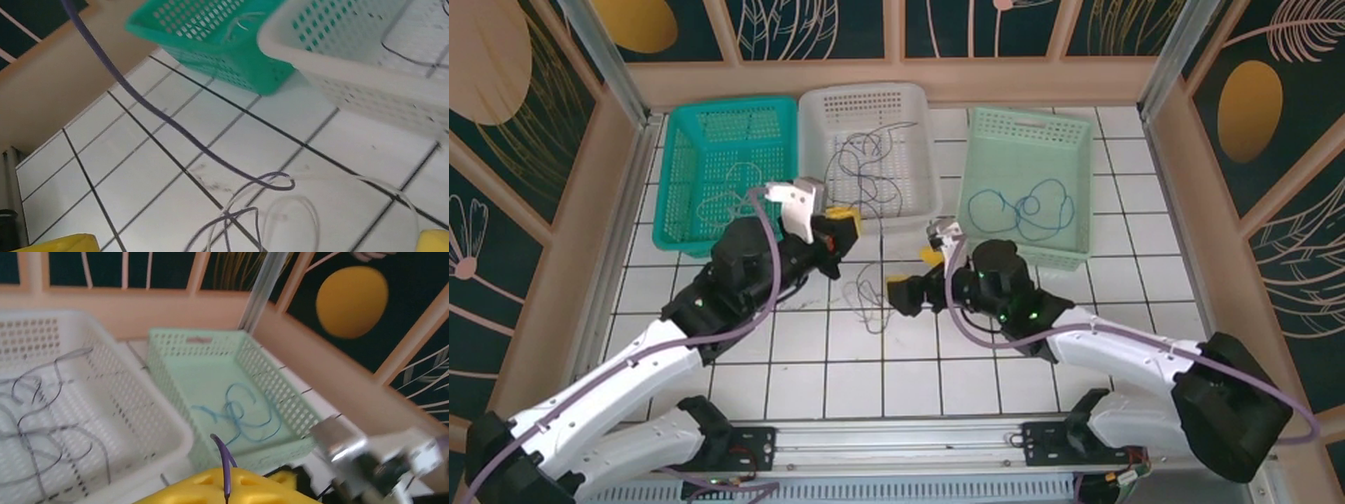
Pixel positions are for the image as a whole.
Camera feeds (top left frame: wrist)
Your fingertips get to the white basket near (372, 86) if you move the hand 7.3 cm to the right, 0.8 cm up and 12.1 cm forward.
